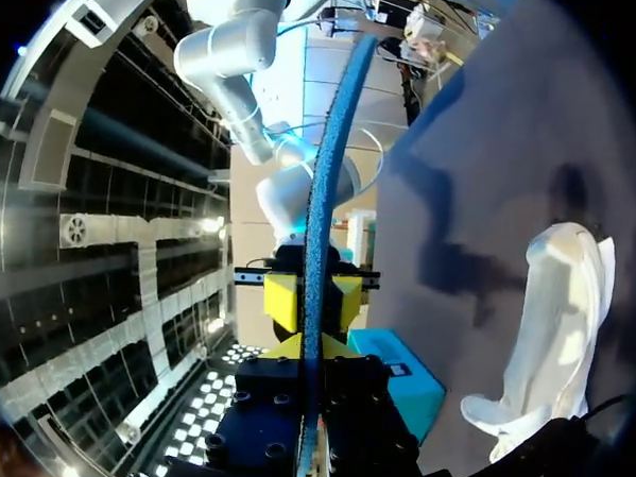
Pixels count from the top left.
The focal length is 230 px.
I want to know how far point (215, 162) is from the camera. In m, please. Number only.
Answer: 5.735
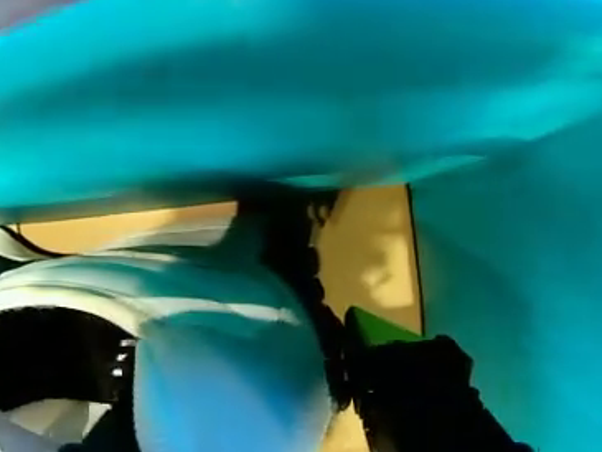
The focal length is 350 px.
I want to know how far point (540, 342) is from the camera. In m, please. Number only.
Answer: 0.071
